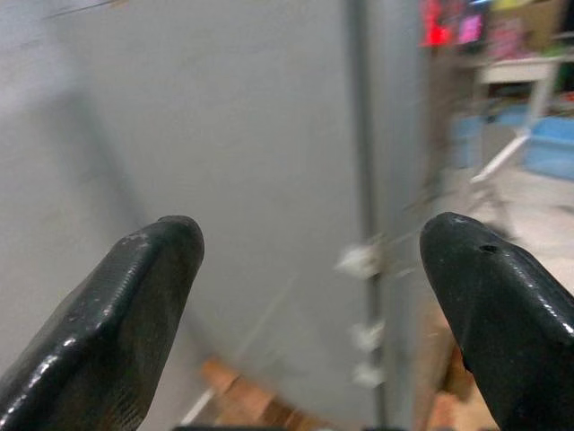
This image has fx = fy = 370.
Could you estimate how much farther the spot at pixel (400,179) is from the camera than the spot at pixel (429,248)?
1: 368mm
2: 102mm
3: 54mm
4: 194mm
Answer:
4
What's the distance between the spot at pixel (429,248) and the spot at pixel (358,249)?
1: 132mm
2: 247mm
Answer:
2
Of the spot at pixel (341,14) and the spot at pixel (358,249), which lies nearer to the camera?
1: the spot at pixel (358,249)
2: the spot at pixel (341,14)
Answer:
2
